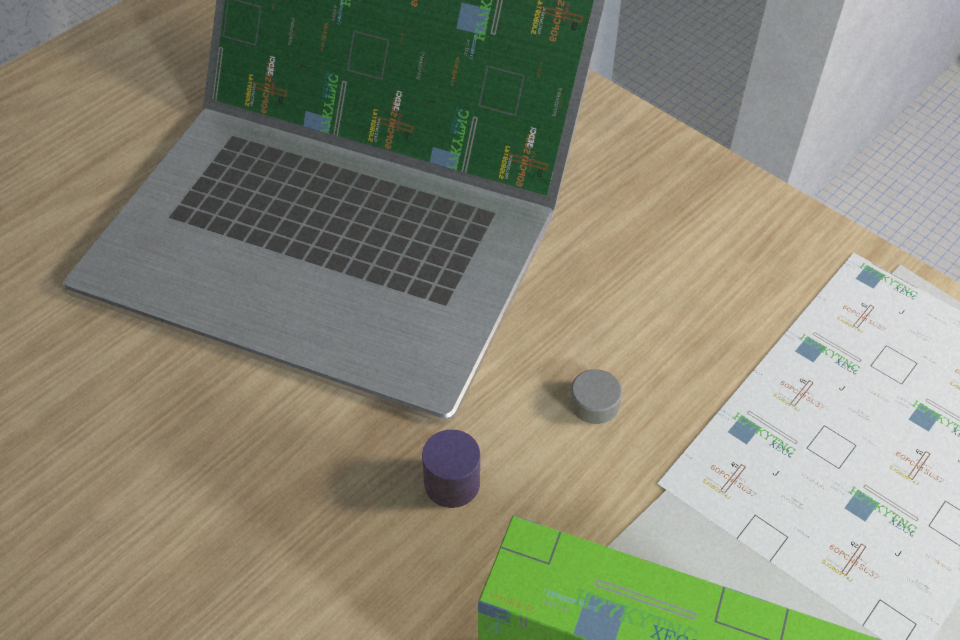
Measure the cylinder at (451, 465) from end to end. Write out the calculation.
Actual span ≈ 5.7 cm
Edge pixels: (451, 429), (451, 507)
Span in pixels = 507 − 429 = 78 px
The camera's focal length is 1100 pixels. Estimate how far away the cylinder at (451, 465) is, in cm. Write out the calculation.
Distance from the camera = focal length × actual span ÷ span in pixels = 1100 × 5.7 ÷ 78 = 80.4 cm
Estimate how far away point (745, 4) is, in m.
2.208
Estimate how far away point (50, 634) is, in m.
0.746
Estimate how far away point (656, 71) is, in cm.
208.3
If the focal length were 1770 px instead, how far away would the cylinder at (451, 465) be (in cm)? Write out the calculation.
Distance from the camera = focal length × actual span ÷ span in pixels = 1770 × 5.7 ÷ 78 = 129.3 cm
